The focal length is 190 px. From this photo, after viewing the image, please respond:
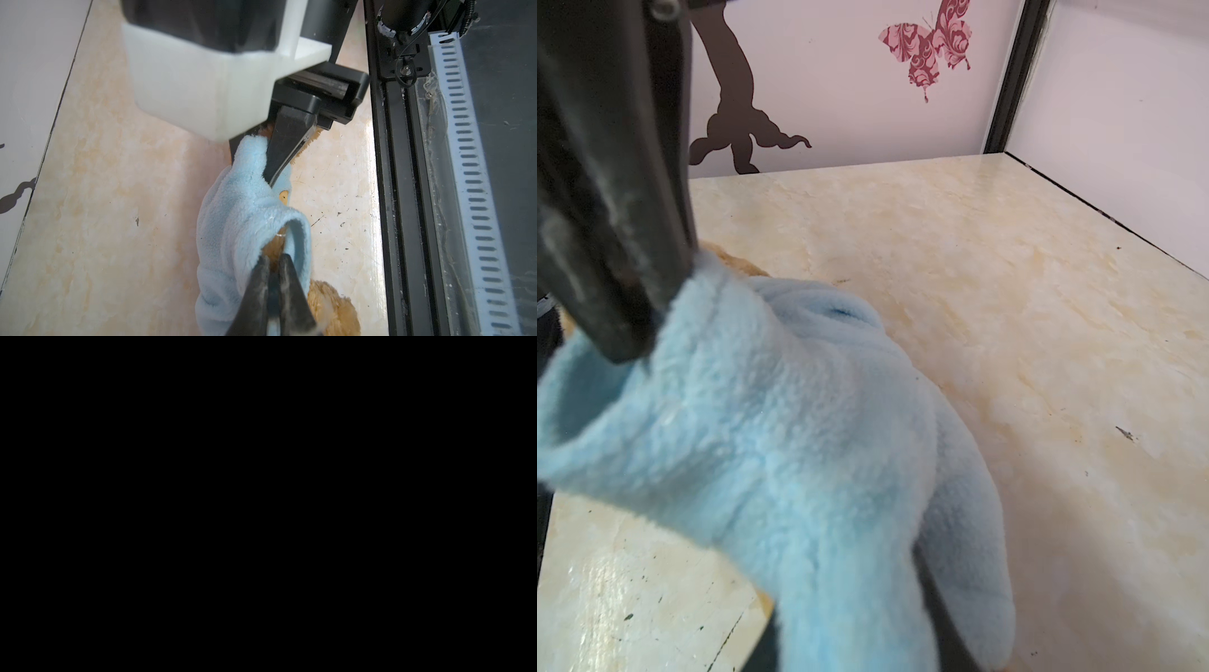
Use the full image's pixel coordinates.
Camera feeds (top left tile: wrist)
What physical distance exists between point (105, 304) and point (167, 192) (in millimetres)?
201

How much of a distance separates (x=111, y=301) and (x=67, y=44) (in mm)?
621

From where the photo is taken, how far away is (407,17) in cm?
27.7

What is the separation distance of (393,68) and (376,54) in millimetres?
43

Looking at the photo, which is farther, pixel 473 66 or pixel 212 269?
pixel 473 66

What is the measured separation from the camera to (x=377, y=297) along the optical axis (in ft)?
0.809

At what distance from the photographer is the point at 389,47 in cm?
30.6

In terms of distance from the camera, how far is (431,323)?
23.0 cm

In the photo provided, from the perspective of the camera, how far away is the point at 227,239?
0.339 feet

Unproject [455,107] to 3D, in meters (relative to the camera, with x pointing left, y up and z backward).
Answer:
(-0.270, 0.072, -0.274)

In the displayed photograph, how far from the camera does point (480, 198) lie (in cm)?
24.4

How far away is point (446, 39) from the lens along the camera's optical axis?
0.979 ft

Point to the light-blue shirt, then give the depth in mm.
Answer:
[232, 221], 104 mm

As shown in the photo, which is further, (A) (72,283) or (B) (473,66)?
(A) (72,283)

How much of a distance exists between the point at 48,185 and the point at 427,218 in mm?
718

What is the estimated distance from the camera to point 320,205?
0.286m

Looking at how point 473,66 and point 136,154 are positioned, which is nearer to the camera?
point 473,66

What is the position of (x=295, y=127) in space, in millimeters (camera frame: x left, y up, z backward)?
(-14, 18, -109)
